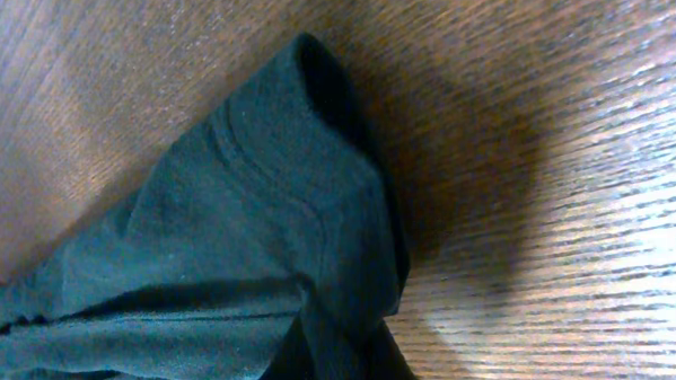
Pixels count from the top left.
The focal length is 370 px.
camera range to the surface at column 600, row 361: 75 millimetres
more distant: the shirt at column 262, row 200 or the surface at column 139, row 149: the surface at column 139, row 149
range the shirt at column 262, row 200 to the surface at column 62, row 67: 81 millimetres
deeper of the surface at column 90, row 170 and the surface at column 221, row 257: the surface at column 90, row 170
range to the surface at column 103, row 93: 109 millimetres
